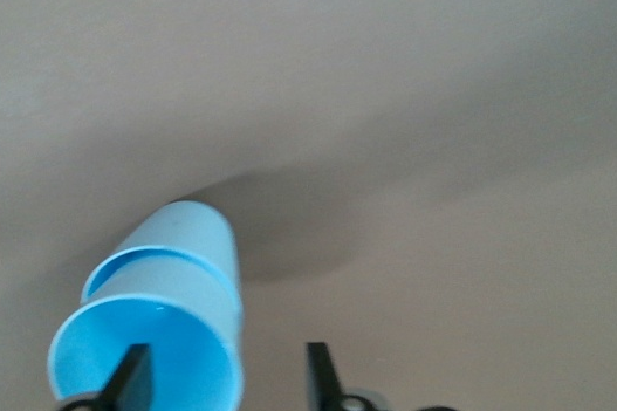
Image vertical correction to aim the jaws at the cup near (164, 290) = Up
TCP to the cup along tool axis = 1.0cm
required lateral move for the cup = Left
